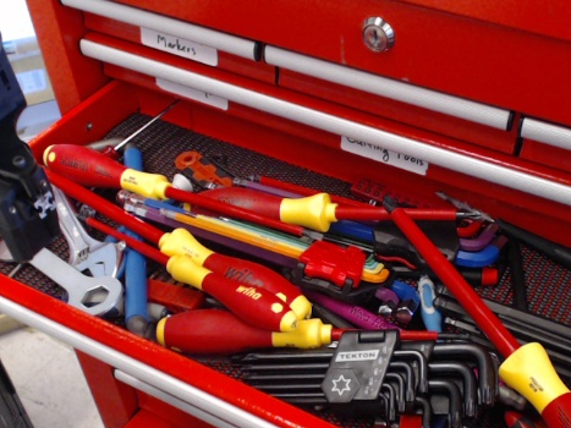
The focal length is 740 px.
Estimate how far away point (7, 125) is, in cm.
33.9
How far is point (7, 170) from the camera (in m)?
0.325
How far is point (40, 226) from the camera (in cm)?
33.7
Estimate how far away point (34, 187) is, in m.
0.318
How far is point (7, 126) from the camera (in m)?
0.340
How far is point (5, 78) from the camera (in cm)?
32.9
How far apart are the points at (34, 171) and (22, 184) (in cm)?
0.9
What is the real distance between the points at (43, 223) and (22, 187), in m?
0.021
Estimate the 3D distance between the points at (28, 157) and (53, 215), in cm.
2.8
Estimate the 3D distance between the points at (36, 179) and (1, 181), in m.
0.014
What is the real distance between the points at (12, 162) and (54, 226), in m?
0.033
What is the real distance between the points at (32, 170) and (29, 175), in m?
0.003
